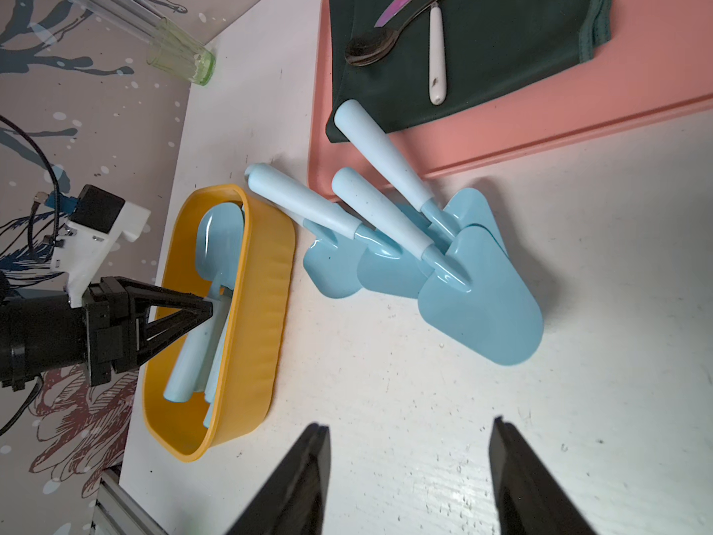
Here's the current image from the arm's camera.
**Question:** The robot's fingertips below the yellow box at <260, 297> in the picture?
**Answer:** Yes

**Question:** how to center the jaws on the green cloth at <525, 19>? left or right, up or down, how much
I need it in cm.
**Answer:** 8.6 centimeters right, then 11.8 centimeters up

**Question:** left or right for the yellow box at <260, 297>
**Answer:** Left

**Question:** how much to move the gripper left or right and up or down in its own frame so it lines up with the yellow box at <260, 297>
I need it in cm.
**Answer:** 14.2 centimeters left, then 9.5 centimeters down

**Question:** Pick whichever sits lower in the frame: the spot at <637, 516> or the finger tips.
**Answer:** The spot at <637, 516>

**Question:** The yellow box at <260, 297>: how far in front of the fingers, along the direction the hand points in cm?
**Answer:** 20.3 centimeters

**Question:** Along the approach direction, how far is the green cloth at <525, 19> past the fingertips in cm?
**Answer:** 22.9 centimeters

